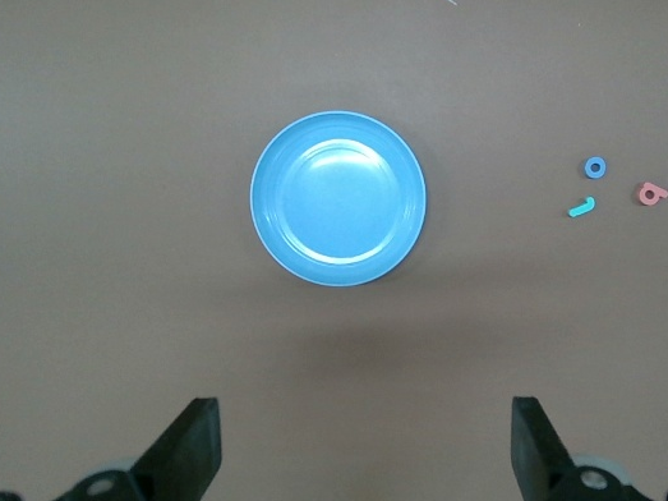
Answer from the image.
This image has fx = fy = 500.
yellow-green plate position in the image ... not found
tool-frame up/down offset to the blue plate at (337,197) (inches) ... up: 2.1
